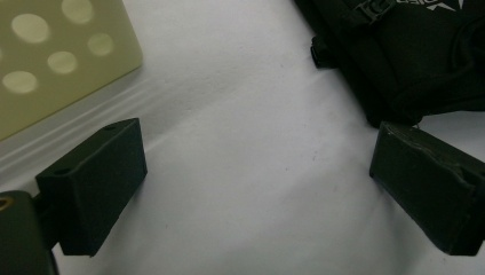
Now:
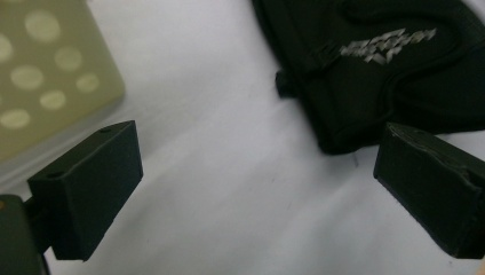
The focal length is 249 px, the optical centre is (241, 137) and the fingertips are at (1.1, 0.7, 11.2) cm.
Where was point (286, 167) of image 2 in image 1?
[329, 144]
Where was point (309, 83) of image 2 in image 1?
[354, 43]
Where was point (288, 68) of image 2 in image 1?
[327, 31]
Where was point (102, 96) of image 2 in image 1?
[118, 66]
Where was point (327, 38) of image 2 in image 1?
out of view
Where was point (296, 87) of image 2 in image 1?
[338, 51]
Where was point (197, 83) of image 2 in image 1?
[222, 53]
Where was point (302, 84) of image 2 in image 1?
[345, 46]
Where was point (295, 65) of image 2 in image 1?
[337, 25]
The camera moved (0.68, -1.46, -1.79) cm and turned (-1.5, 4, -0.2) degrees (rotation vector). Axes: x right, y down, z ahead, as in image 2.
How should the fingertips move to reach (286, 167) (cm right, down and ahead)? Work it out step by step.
In image 1: (329, 144)
Lens distortion: small
Without the rotation = (329, 144) rotated by (1.5, -4, 0.2) degrees = (310, 138)
Parallax in y = 138 - 167 = -29 px
Pixels from centre = 138 - 137 = 1 px
Depth = (focal length * move down - pixels from centre * move ahead) / parallax = (249 * (-1.46) - 1 * (-1.79)) / (-29) = (-363.54 - (-1.79)) / (-29) = -361.75 / (-29) = 12.5 cm
Right of the camera = (x - centre x) * depth / focal length = (286 - 241) * 12.5 / 249 = 2.3 cm
Down from the camera = (y - centre y) * depth / focal length = (167 - 137) * 12.5 / 249 = 1.5 cm
From the fingertips = (right, down, depth) - fingertips = (2.3, 1.5, 12.5) - (1.1, 0.7, 11.2) = (1.2, 0.8, 1.3) cm
Between the fingers? maybe
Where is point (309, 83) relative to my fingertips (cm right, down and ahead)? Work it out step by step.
In image 1: (354, 43)
Lens distortion: small
Without the rotation = (354, 43) rotated by (1.5, -4, 0.2) degrees = (335, 39)
Parallax in y = 39 - 83 = -44 px
Pixels from centre = 39 - 137 = -98 px
Depth = (focal length * move down - pixels from centre * move ahead) / parallax = (249 * (-1.46) - (-98) * (-1.79)) / (-44) = (-363.54 - 175.42) / (-44) = -538.96 / (-44) = 12.2 cm
Right of the camera = (x - centre x) * depth / focal length = (309 - 241) * 12.2 / 249 = 3.3 cm
Down from the camera = (y - centre y) * depth / focal length = (83 - 137) * 12.2 / 249 = -2.6 cm
From the fingertips = (right, down, depth) - fingertips = (3.3, -2.6, 12.2) - (1.1, 0.7, 11.2) = (2.2, -3.3, 1.0) cm
Between the fingers? no
